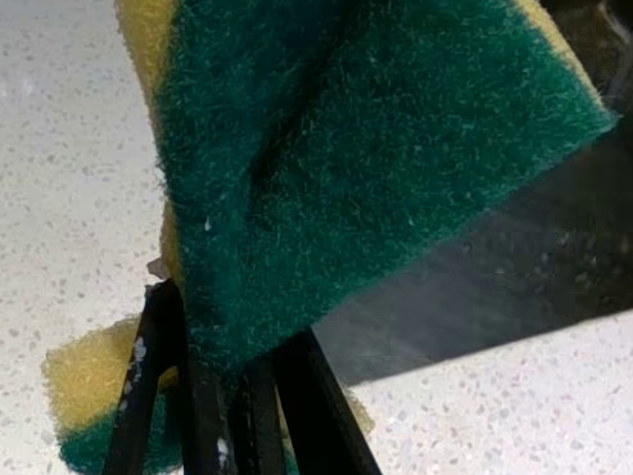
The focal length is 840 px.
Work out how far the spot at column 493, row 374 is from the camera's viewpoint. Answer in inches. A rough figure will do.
Maybe 15 inches.
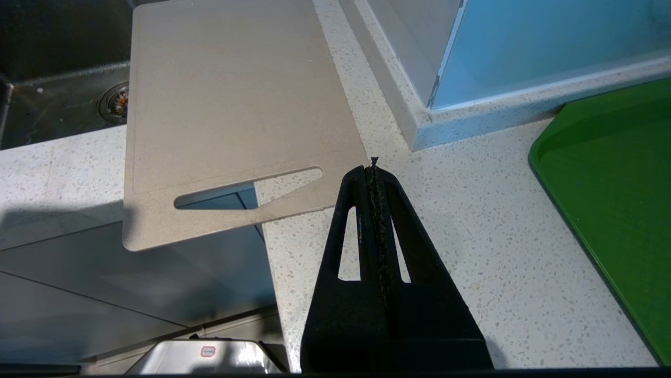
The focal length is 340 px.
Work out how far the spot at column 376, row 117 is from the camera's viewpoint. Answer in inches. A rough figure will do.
Maybe 15 inches.
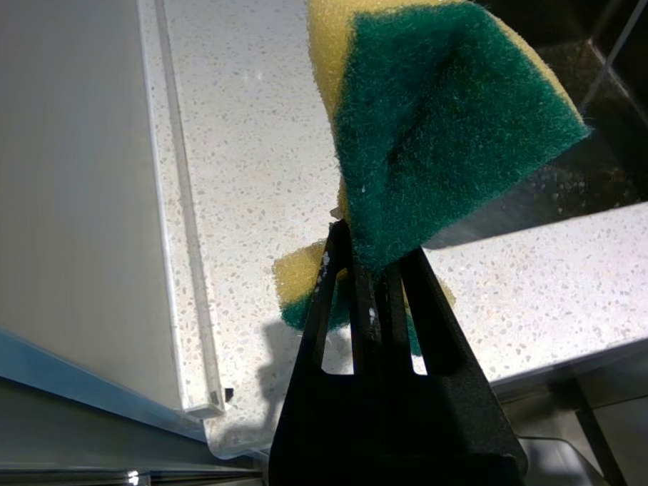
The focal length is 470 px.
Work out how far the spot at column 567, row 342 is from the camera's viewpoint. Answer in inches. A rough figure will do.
Maybe 12 inches.
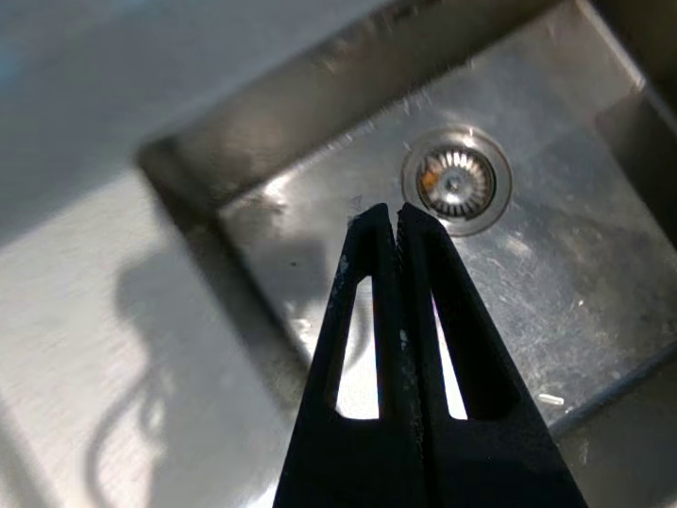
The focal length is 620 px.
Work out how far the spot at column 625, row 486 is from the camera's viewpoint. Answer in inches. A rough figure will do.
Maybe 18 inches.
